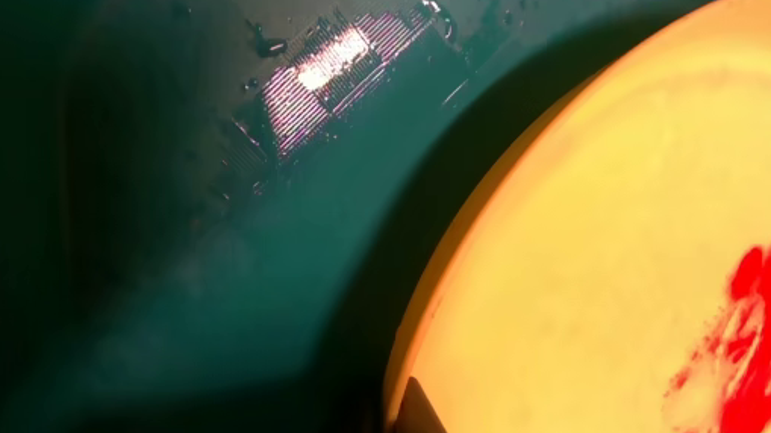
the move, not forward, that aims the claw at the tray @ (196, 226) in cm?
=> 2.8 centimeters to the left / 3.9 centimeters up
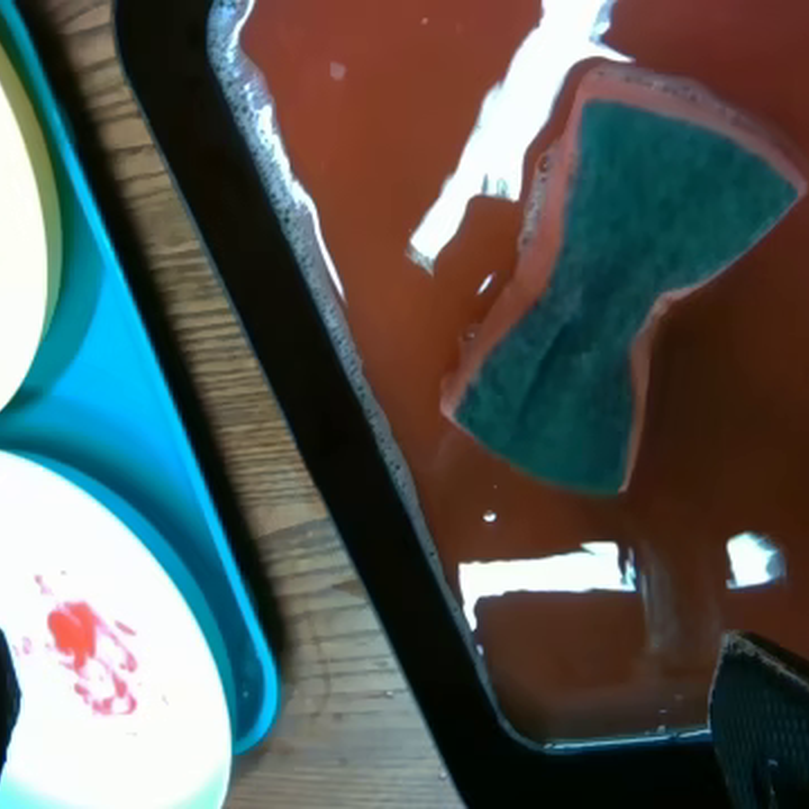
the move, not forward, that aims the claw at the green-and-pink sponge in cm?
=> 6.0 centimeters to the right / 2.5 centimeters up
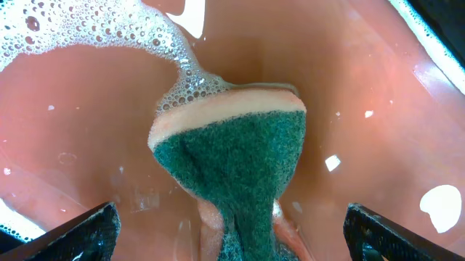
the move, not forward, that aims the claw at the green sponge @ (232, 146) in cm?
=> 0.1 centimeters to the right / 3.6 centimeters up
